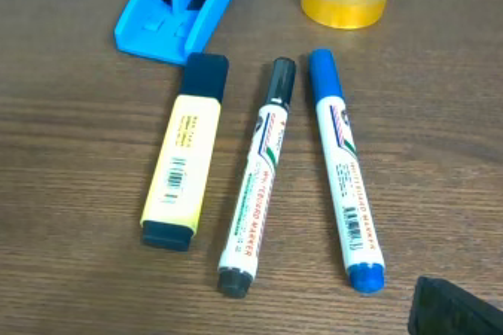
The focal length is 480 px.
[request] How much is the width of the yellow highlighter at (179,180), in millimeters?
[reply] About 24 millimeters.
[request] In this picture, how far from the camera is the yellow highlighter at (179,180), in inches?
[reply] About 8.9 inches.
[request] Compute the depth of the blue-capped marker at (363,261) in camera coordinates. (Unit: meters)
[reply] About 0.200 meters.
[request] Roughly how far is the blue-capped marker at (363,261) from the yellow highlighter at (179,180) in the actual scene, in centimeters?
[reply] About 8.7 centimeters.
